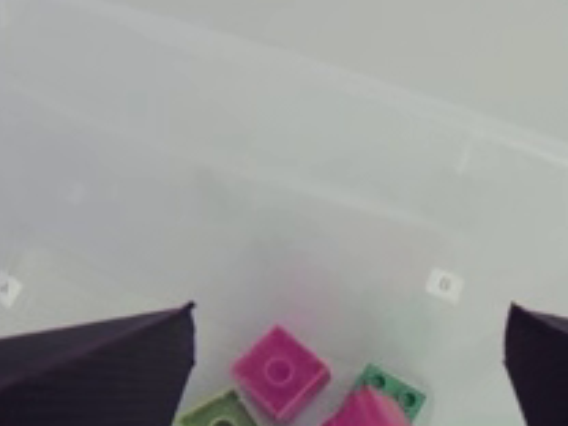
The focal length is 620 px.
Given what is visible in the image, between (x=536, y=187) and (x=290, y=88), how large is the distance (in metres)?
0.070

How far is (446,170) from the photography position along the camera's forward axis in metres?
0.161

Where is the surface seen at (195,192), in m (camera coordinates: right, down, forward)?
(-0.049, -0.011, 0.339)

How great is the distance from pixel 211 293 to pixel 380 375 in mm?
94

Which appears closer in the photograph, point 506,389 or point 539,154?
point 539,154

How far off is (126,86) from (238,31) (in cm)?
22.4

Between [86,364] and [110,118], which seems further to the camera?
[110,118]

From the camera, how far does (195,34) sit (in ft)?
0.531

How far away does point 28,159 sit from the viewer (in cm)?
34.5

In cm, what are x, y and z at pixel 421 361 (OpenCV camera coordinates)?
(6.8, 7.6, 30.1)

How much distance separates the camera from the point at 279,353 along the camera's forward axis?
278mm

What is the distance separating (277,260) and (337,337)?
5.0 centimetres

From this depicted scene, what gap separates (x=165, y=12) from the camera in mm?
395

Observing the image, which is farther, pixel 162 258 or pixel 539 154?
pixel 162 258

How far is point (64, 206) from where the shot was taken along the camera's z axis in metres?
0.332

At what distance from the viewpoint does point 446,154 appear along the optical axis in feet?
0.512

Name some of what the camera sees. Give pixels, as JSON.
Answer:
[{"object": "container", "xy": [192, 154]}]

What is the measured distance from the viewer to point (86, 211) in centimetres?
33.1
